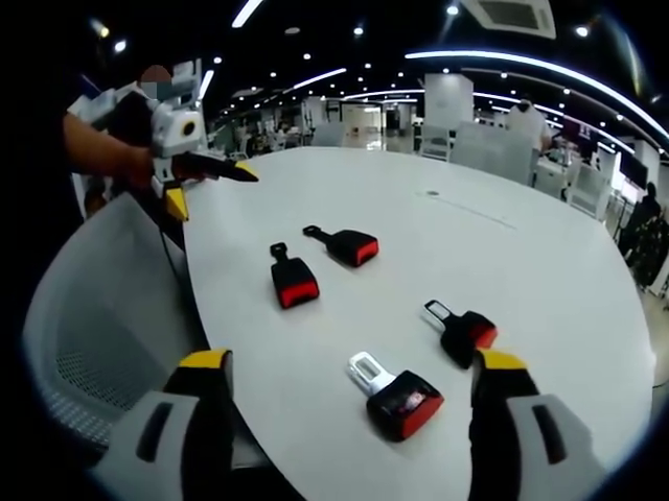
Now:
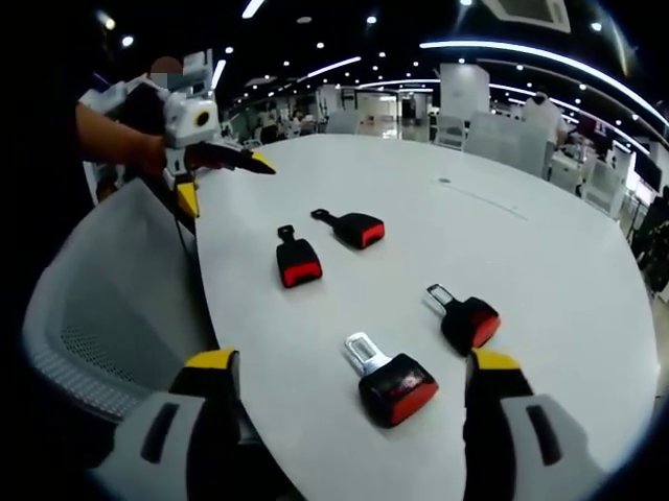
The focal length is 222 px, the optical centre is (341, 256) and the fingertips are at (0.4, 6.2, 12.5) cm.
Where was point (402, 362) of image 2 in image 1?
[407, 379]
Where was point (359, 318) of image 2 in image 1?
[358, 337]
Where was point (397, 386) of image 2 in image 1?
[405, 403]
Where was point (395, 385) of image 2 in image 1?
[403, 402]
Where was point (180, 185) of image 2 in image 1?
[169, 190]
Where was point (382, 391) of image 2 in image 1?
[391, 409]
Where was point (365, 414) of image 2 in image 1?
[374, 431]
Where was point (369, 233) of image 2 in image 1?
[363, 250]
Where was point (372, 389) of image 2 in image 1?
[382, 408]
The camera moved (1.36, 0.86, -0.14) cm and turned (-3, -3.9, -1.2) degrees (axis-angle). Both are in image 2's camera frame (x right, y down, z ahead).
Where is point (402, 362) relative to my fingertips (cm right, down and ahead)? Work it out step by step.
Same point in image 1: (407, 379)
Lens distortion: too large to triangulate
Depth ≈ 15.1 cm
Right of the camera ≈ 4.7 cm
Down from the camera ≈ 8.1 cm
Offset = (right, down, depth) - fingertips = (4.7, 8.1, 15.1) - (0.4, 6.2, 12.5) = (4.3, 1.9, 2.6) cm
Would closing now pinch that exact spot? no
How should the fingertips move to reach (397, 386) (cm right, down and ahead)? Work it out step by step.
Same point in image 1: (405, 403)
Lens distortion: too large to triangulate
Depth ≈ 13.5 cm
Right of the camera ≈ 4.0 cm
Down from the camera ≈ 9.3 cm
Offset = (right, down, depth) - fingertips = (4.0, 9.3, 13.5) - (0.4, 6.2, 12.5) = (3.6, 3.1, 1.0) cm
Would closing now pinch that exact spot? no
